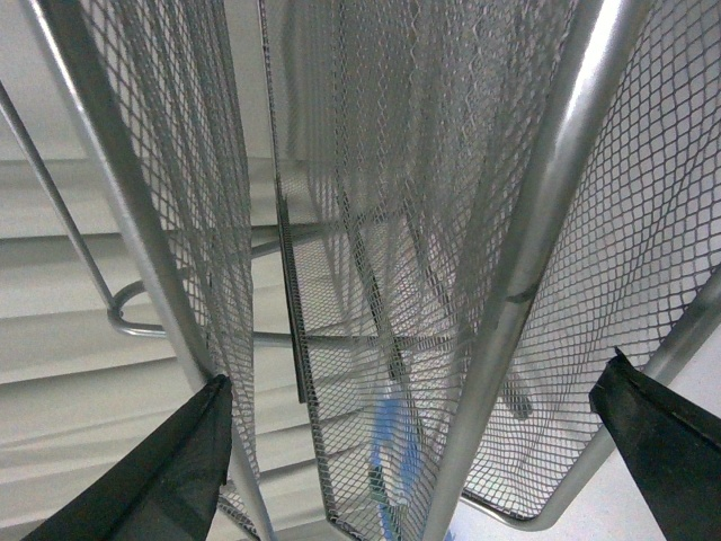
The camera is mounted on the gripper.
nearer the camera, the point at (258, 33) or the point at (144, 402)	point at (258, 33)
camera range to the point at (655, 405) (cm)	8
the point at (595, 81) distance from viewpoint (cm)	6
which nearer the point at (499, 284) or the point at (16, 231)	point at (499, 284)
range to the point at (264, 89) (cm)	37
